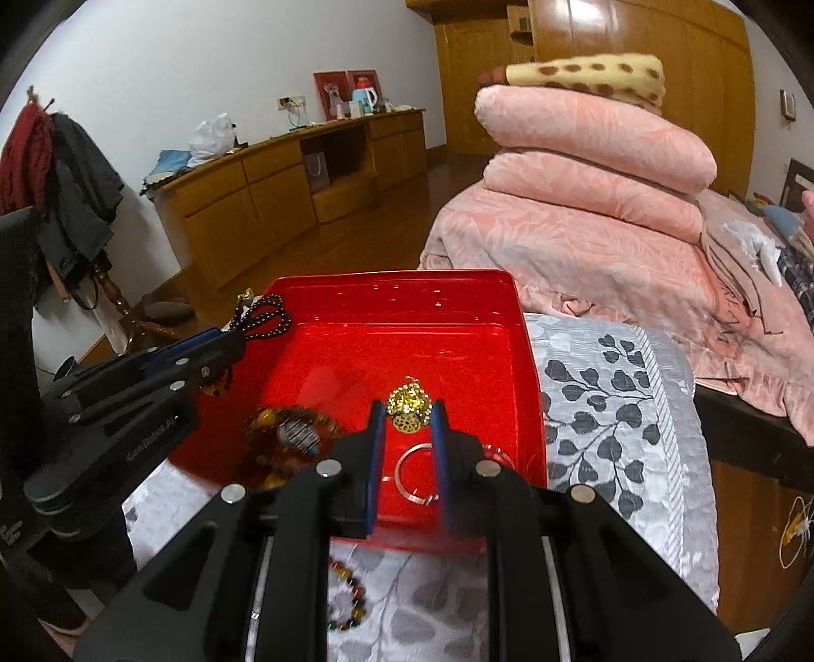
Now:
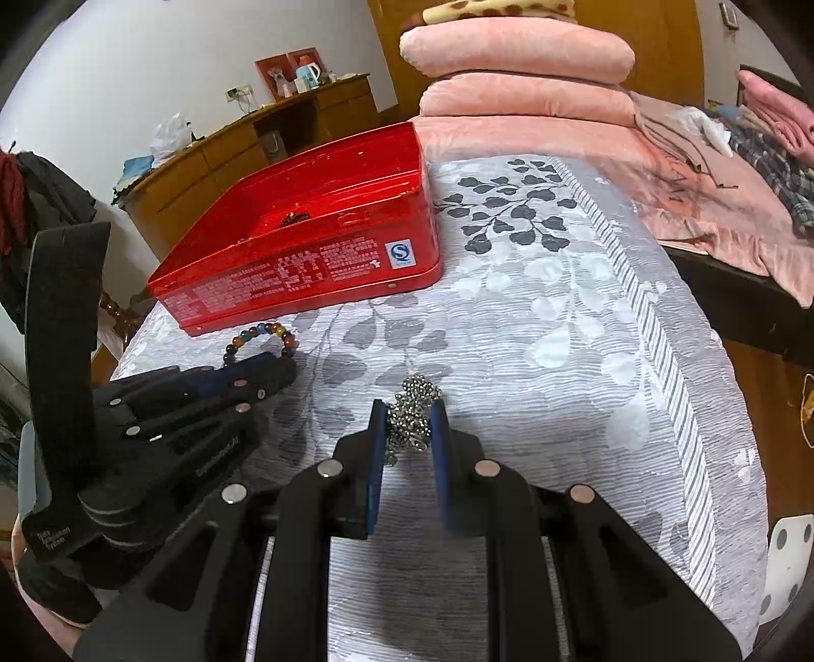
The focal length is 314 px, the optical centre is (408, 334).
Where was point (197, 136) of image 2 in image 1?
[240, 142]
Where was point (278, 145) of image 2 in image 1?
[320, 169]
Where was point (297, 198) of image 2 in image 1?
[349, 319]
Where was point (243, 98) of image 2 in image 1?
[295, 109]
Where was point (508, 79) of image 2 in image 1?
[585, 170]
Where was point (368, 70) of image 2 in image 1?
[424, 105]
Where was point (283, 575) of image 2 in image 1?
on the gripper
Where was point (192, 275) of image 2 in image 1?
hidden
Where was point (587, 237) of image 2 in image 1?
[659, 492]
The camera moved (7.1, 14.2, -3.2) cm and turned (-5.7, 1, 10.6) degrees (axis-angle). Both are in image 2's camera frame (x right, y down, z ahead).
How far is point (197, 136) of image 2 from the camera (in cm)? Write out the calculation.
Same point in image 1: (240, 142)
Lens distortion: too large to triangulate
Depth by eye ≈ 138.1 cm
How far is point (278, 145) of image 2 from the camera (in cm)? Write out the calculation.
Same point in image 1: (320, 169)
Lens distortion: too large to triangulate
Depth by eye ≈ 158.1 cm
